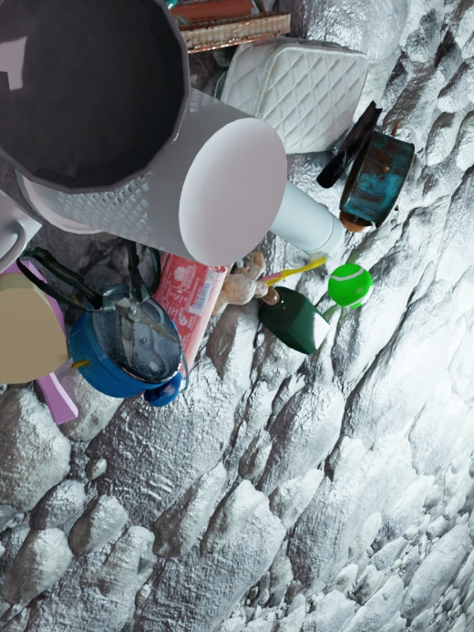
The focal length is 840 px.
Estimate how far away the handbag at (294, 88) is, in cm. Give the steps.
Endpoints: (218, 96), (361, 95)
Real size: about 16.6 cm
Apparent size = sqrt((361 - 218)^2 + (96 - 95)^2) = 143 px
Distance = focal length * real size / apparent size = 840 * 16.6 / 143 = 97.5 cm
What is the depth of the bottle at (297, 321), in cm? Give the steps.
Endpoints: (261, 303), (316, 351)
Real size: about 10.0 cm
Apparent size = sqrt((316 - 261)^2 + (351 - 303)^2) = 73 px
Distance = focal length * real size / apparent size = 840 * 10.0 / 73 = 115.1 cm
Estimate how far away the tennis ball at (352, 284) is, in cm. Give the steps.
Endpoints: (327, 284), (373, 284)
Real size: about 6.6 cm
Apparent size = 373 - 327 = 46 px
Distance = focal length * real size / apparent size = 840 * 6.6 / 46 = 120.5 cm
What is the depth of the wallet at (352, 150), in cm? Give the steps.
Endpoints: (379, 107), (320, 186)
Real size: about 12.7 cm
Apparent size = sqrt((379 - 320)^2 + (186 - 107)^2) = 99 px
Distance = focal length * real size / apparent size = 840 * 12.7 / 99 = 107.8 cm
